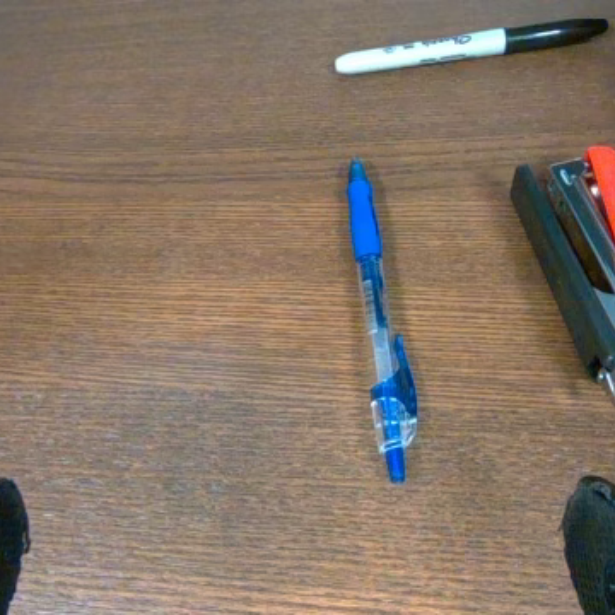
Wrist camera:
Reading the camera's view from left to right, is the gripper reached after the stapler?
No.
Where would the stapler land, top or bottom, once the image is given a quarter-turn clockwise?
Bottom.
